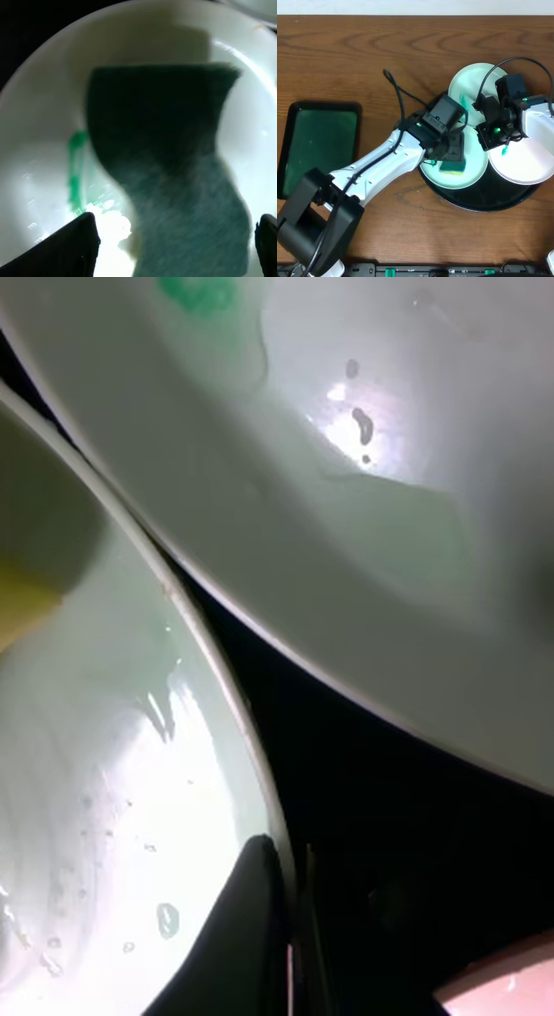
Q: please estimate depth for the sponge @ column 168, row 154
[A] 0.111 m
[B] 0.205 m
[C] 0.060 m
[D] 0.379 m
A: A
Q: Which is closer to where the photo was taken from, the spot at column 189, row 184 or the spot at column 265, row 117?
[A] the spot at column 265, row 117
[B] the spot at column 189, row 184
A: B
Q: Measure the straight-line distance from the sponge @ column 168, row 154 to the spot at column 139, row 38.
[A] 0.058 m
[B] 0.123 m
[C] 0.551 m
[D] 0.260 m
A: A
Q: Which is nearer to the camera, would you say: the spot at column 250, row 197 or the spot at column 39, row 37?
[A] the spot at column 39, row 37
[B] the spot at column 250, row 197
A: A
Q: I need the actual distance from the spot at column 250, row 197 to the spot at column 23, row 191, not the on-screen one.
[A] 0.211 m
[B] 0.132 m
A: B
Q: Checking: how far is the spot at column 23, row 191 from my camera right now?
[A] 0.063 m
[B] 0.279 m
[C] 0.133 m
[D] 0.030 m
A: C
